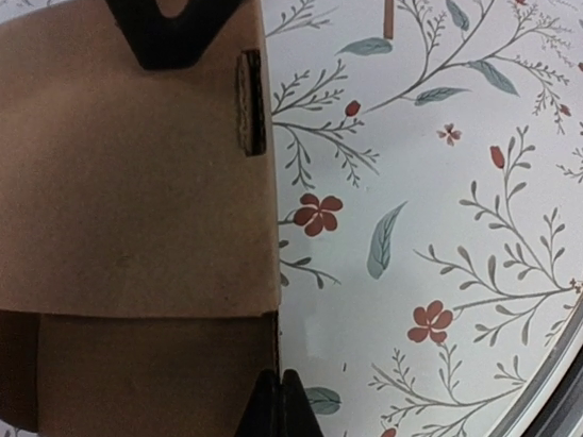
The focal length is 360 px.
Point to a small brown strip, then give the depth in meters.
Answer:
(388, 16), 0.159 meters

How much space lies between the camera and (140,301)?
2.96 inches

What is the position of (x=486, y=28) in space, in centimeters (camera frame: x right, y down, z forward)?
(10.8, -10.2, 16.0)

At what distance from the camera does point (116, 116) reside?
0.084 metres

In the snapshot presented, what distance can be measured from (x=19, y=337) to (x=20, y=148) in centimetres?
8.2

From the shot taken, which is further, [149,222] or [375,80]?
[375,80]

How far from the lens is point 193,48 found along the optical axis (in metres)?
0.081

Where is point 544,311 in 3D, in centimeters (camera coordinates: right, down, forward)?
(11.4, 4.3, 13.4)

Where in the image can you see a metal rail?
[579, 375]

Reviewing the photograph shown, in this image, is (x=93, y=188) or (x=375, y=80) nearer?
(x=93, y=188)

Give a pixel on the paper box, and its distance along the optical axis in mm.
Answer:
(100,163), 81 mm

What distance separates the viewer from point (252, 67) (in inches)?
3.40

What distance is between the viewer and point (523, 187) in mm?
144

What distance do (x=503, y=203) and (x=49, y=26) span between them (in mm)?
191

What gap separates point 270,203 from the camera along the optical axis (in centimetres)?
8.0

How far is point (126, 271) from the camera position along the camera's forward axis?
7.7 cm

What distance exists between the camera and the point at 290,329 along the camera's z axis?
0.437 ft

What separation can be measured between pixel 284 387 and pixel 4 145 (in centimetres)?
10.3

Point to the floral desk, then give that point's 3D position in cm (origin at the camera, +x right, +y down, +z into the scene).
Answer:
[451,216], at (6.7, 0.0, 14.1)

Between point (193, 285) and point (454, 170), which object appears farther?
point (454, 170)

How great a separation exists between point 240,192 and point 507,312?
4.97 inches
